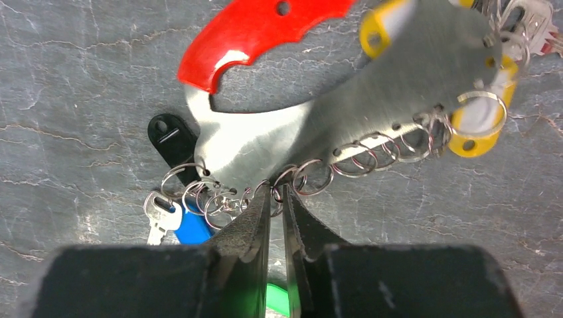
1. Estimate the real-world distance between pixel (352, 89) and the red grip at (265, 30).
0.048 m
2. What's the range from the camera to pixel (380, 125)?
0.137 m
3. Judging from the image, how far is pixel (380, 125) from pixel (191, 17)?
0.102 m
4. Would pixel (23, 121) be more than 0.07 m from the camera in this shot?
yes
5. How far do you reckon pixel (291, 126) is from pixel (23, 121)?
0.149 m
